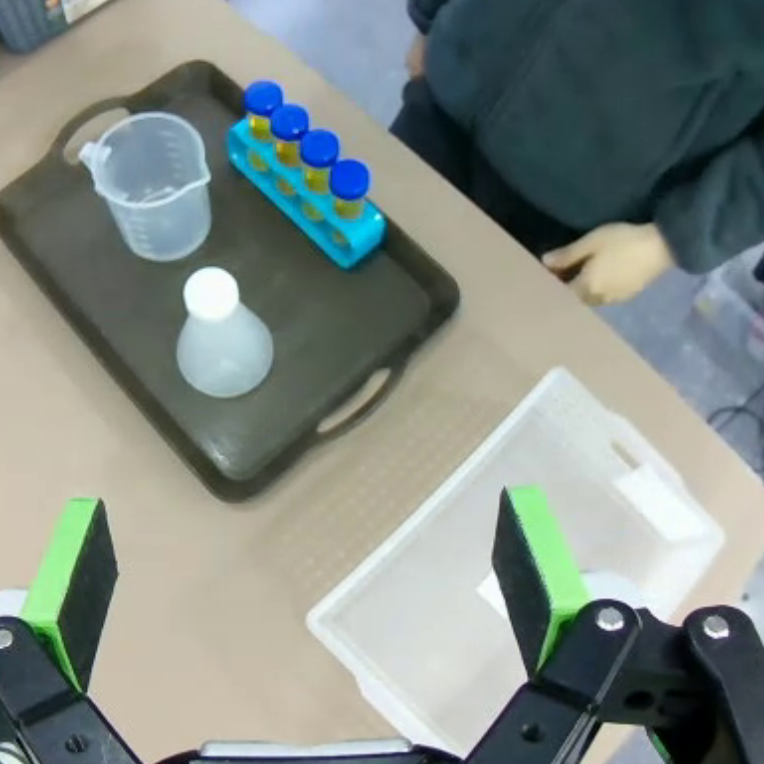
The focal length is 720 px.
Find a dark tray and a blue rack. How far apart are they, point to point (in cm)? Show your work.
Dark tray: at (343, 325), depth ≈ 65.1 cm
Blue rack: at (347, 241), depth ≈ 63.5 cm
Offset across the image ≈ 7.4 cm
Depth offset = 65.1 − 63.5 = 1.6 cm
Total distance = √(offset across the image² + depth offset²) = √(7.4² + 1.6²) = 7.6 cm
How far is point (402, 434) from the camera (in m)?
0.616
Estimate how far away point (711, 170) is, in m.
0.605
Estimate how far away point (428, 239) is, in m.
0.691
